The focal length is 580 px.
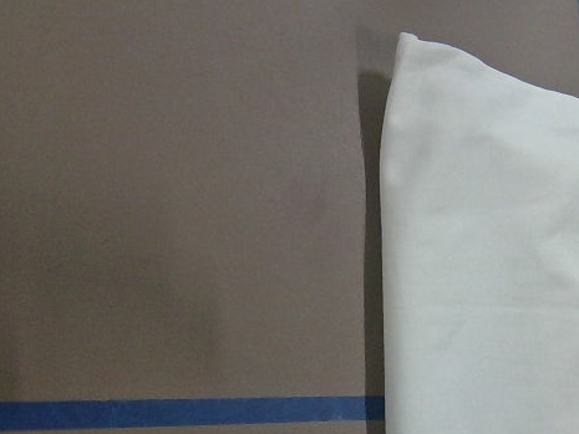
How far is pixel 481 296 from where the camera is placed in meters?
0.266

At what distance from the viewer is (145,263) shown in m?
0.228

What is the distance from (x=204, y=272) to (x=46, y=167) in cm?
7.2

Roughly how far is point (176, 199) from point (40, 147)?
5.4 cm

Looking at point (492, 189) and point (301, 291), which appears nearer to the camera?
point (301, 291)

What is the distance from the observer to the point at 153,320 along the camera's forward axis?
0.224 meters

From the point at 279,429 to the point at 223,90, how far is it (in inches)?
5.72

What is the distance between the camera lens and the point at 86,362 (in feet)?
0.698

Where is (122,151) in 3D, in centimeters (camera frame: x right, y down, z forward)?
(-6.7, -2.6, 23.5)

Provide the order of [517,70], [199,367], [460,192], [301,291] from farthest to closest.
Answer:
[517,70], [460,192], [301,291], [199,367]

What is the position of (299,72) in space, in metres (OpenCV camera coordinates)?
(0.005, -0.067, 0.271)

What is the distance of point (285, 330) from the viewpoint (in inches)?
9.41

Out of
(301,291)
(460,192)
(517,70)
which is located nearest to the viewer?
(301,291)

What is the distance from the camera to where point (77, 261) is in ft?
0.722

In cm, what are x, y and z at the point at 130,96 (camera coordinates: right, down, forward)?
(-6.5, -5.0, 24.2)

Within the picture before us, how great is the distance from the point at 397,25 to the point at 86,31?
0.493 feet

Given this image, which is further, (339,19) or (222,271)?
(339,19)

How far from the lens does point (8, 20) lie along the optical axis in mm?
233

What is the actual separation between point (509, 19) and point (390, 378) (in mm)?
213

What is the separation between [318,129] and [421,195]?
0.185 ft

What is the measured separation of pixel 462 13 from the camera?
0.313m

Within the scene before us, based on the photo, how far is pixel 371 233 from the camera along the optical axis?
26.4 cm

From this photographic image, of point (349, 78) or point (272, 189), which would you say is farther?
point (349, 78)
